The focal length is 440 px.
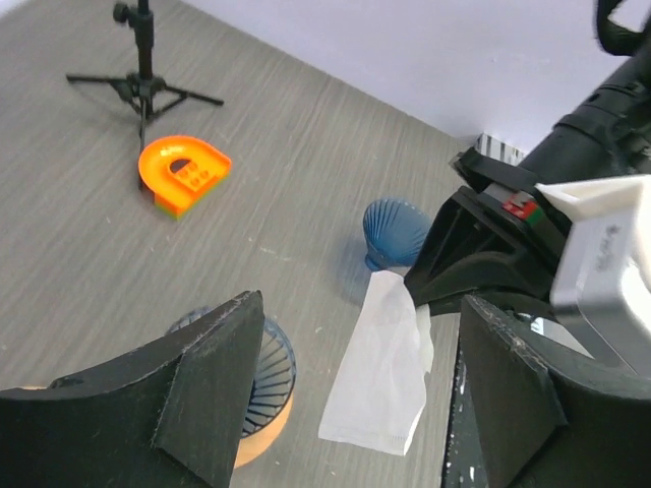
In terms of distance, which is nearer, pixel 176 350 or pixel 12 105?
pixel 176 350

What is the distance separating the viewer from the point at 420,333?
0.782ft

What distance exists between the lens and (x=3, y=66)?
0.567m

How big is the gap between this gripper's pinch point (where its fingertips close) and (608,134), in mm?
135

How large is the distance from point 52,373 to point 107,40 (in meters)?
0.467

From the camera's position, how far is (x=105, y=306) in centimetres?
45.4

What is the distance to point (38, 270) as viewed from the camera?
0.454 meters

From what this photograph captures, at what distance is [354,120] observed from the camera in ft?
2.361

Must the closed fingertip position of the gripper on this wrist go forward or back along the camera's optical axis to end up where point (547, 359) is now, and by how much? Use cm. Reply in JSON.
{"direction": "back", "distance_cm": 6.6}

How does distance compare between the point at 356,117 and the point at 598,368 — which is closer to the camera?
the point at 598,368

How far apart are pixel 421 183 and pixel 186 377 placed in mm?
638

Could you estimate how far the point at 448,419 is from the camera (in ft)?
1.620

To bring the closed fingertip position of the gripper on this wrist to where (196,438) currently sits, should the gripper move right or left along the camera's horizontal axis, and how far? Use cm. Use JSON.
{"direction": "left", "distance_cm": 3.9}

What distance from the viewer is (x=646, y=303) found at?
110mm

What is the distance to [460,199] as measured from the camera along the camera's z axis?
9.66 inches

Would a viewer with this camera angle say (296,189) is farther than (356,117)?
No

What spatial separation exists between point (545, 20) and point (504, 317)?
26.86 inches

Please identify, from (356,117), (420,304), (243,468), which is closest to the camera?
(420,304)

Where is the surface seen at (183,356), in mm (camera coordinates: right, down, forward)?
(-28, 23, 91)

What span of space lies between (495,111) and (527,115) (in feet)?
0.184

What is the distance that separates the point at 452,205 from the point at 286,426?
0.300 m

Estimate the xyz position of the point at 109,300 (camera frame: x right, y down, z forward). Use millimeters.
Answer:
(-214, 56, 458)

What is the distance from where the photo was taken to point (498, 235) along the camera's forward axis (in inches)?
7.62

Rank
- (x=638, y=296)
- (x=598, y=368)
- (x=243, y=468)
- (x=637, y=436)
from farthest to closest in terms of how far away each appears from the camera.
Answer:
1. (x=243, y=468)
2. (x=638, y=296)
3. (x=598, y=368)
4. (x=637, y=436)

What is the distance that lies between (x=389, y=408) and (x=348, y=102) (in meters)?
0.612

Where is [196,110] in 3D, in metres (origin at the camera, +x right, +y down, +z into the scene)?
(-0.176, -0.185, 0.626)

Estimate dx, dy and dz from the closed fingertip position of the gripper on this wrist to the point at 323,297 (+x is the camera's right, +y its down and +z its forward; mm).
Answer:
(-12, 45, 381)
